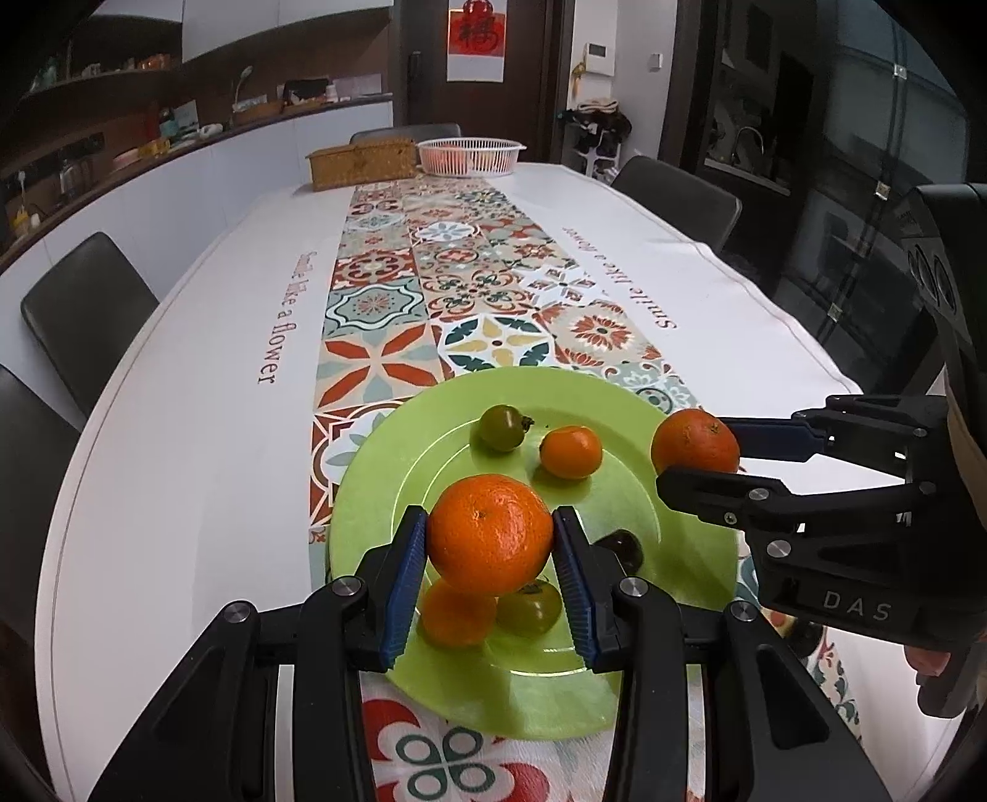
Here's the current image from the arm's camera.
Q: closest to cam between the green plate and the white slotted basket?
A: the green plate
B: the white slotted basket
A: A
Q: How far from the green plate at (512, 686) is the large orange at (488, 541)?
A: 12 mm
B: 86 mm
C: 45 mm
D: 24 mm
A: B
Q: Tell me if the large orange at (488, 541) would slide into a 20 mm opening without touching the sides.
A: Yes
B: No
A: B
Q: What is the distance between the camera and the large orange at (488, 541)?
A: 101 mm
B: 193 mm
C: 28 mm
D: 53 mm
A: A
